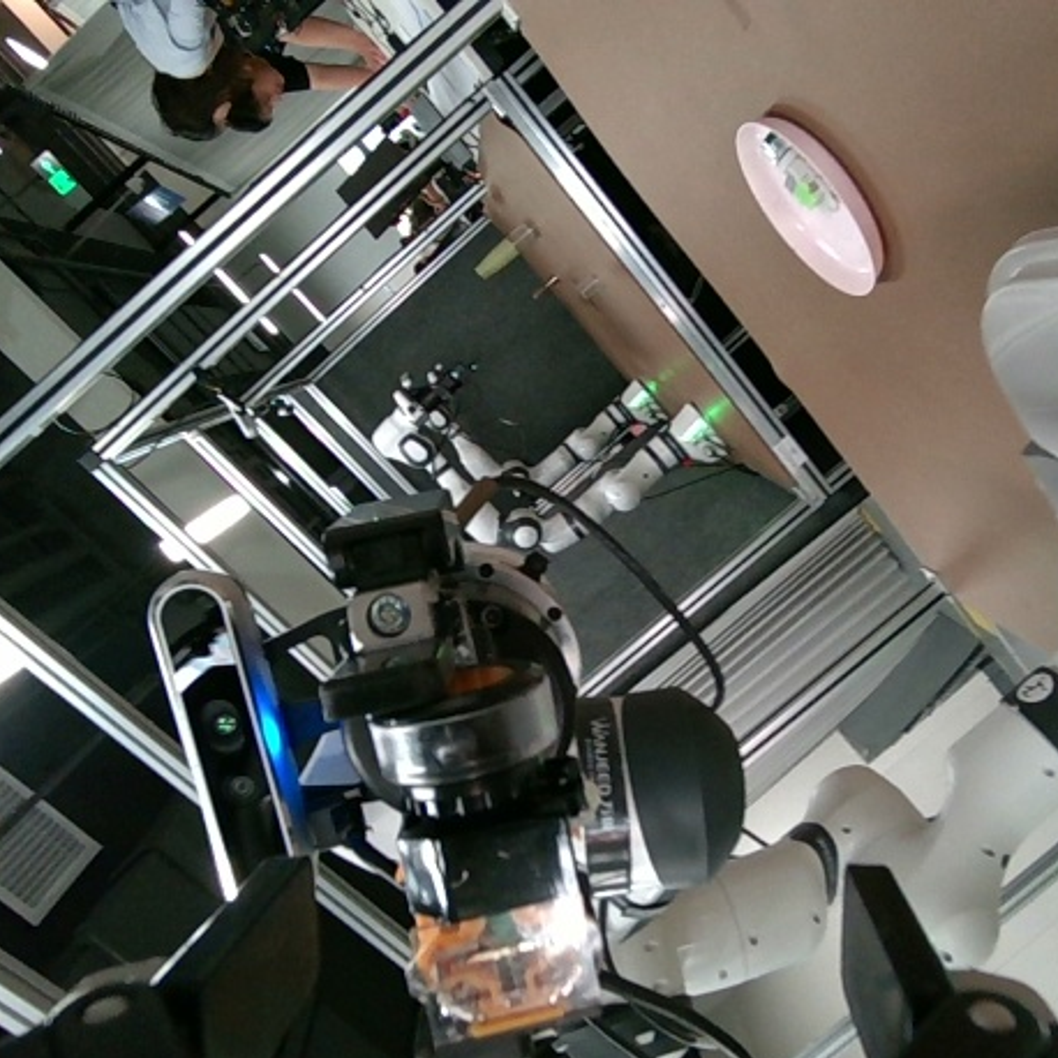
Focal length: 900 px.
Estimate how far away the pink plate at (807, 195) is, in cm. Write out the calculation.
Actual size ≈ 17.3 cm
Opposite edges: (753, 123), (875, 286)
Apparent size = √((875 − 753)² + (286 − 123)²) = 204 px
Depth = focal length × actual size / apparent size = 900 × 17.3 / 204 = 76.3 cm
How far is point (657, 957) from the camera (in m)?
0.749
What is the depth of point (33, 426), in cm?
128.3
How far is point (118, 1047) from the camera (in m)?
0.099
